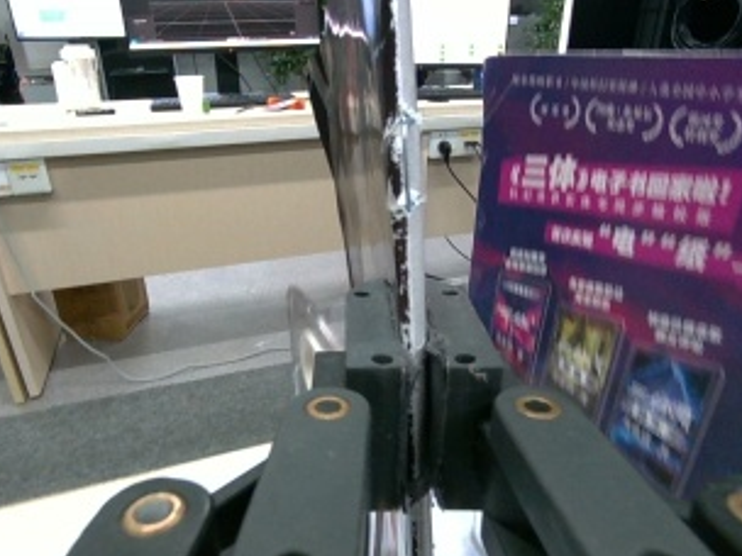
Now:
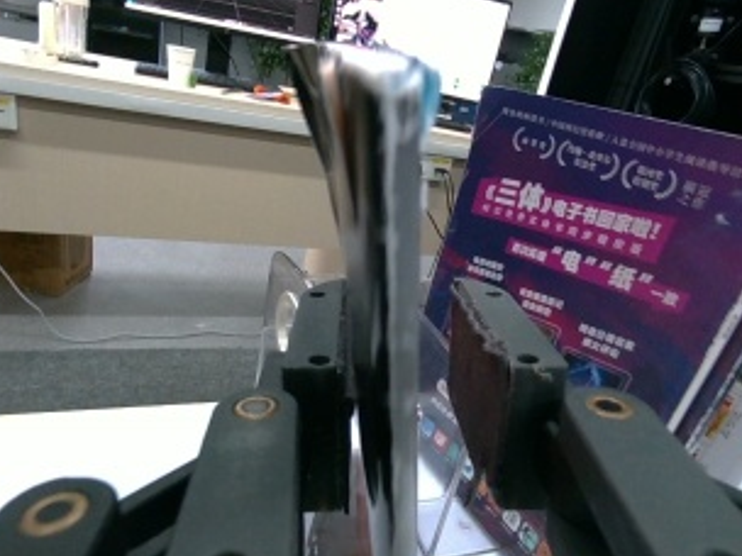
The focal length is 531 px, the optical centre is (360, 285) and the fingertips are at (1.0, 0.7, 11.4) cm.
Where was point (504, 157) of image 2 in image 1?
[523, 133]
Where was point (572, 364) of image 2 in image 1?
[645, 364]
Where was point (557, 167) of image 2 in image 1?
[588, 134]
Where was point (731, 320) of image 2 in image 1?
out of view
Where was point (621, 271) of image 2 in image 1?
[689, 248]
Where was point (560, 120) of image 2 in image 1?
[581, 78]
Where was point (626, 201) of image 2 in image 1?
[680, 160]
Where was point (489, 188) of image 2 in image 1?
[513, 171]
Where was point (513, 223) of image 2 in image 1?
[547, 207]
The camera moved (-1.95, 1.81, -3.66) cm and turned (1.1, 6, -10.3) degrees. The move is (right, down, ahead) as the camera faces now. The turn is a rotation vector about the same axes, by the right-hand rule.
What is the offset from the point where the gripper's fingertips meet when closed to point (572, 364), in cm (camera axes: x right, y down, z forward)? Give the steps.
Same point in image 1: (645, 364)
Lens distortion: small
Without the rotation = (645, 364) rotated by (-1.1, -6, 10.3) degrees = (560, 413)
Shift in y = 413 − 364 = 49 px
Pixels from centre = 413 − 285 = 128 px
Depth = (focal length × move down − pixels from centre × move ahead) / shift = (531 × 1.81 − 128 × (-3.66)) / 49 = (961.11 − (-468.48)) / 49 = 1429.59 / 49 = 29.2 cm
Right of the camera = (x − centre x) × depth / focal length = (572 − 360) × 29.2 / 531 = 11.7 cm
Down from the camera = (y − centre y) × depth / focal length = (364 − 285) × 29.2 / 531 = 4.3 cm
From the fingertips = (right, down, depth) − fingertips = (11.7, 4.3, 29.2) − (1.0, 0.7, 11.4) = (10.7, 3.6, 17.8) cm
Between the fingers? no
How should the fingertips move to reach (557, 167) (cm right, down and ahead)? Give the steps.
Same point in image 1: (588, 134)
Lens distortion: small
Without the rotation = (588, 134) rotated by (-1.1, -6, 10.3) degrees = (545, 187)
Shift in y = 187 − 167 = 20 px
Pixels from centre = 187 − 285 = -98 px
Depth = (focal length × move down − pixels from centre × move ahead) / shift = (531 × 1.81 − (-98) × (-3.66)) / 20 = (961.11 − 358.68) / 20 = 602.43 / 20 = 30.1 cm
Right of the camera ≈ 11.3 cm
Down from the camera ≈ -6.8 cm
From the fingertips = (right, down, depth) − fingertips = (11.3, -6.8, 30.1) − (1.0, 0.7, 11.4) = (10.3, -7.5, 18.7) cm
Between the fingers? no
